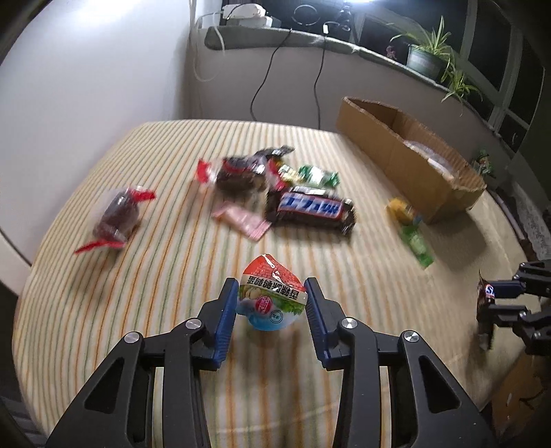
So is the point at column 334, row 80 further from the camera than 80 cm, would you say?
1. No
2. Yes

1

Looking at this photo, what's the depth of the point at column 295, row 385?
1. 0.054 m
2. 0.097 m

2

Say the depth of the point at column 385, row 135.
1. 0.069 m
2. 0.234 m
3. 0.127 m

2

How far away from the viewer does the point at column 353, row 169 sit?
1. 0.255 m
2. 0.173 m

1

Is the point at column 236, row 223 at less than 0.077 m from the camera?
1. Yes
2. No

2

